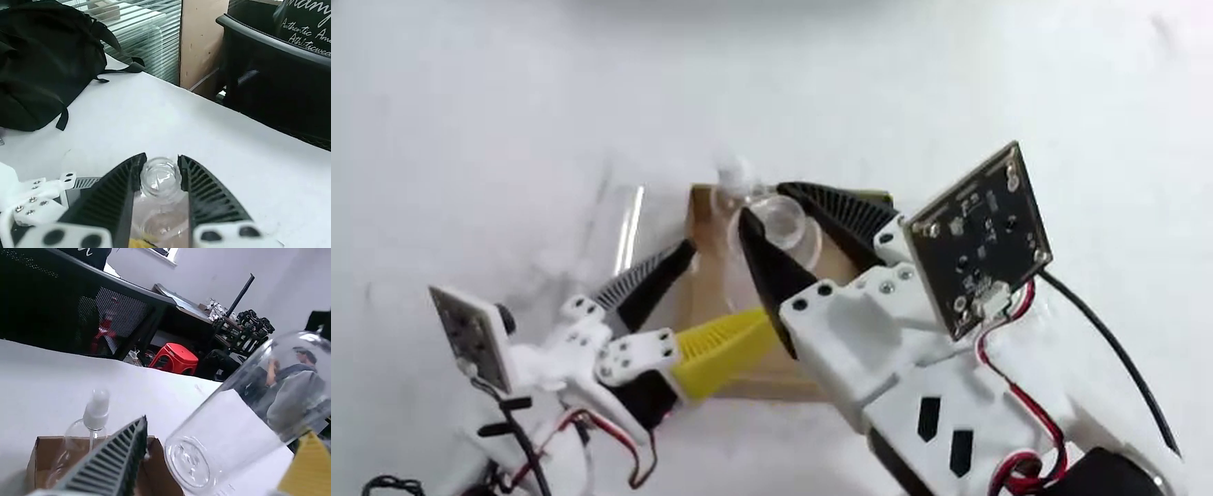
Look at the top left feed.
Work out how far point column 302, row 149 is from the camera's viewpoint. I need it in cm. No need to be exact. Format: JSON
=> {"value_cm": 50}
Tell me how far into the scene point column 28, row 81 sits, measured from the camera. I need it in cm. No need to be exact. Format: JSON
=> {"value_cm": 51}
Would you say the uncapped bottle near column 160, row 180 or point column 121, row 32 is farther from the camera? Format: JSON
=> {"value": "point column 121, row 32"}
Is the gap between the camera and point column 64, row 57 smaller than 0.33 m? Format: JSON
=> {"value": false}
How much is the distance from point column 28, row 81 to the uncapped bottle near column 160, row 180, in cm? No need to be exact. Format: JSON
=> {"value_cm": 50}
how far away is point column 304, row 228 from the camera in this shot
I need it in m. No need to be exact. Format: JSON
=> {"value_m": 0.38}
